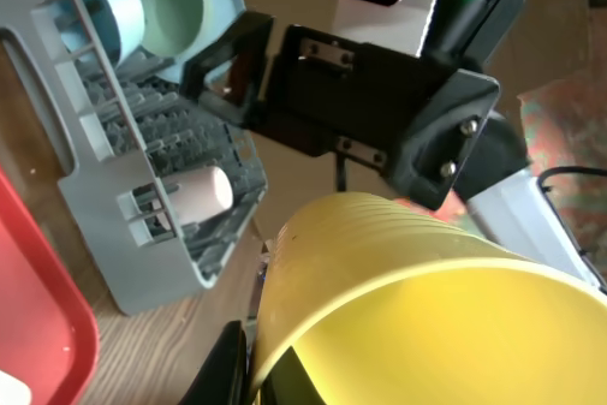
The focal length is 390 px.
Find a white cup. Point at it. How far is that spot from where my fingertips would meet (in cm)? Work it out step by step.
Where the fingertips would meet: at (252, 339), depth ≈ 9.5 cm
White cup: at (201, 198), depth ≈ 46.8 cm
Ahead = object depth - fingertip depth = 46.8 - 9.5 = 37.3 cm
Right of the fingertips ≈ -6.6 cm
Down from the fingertips ≈ -3.7 cm
Distance = √(ahead² + right² + down²) = √(37.3² + (-6.6)² + (-3.7)²) = 38.1 cm
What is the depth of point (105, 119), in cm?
37.8
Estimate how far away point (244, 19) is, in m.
0.197
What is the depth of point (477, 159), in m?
0.274
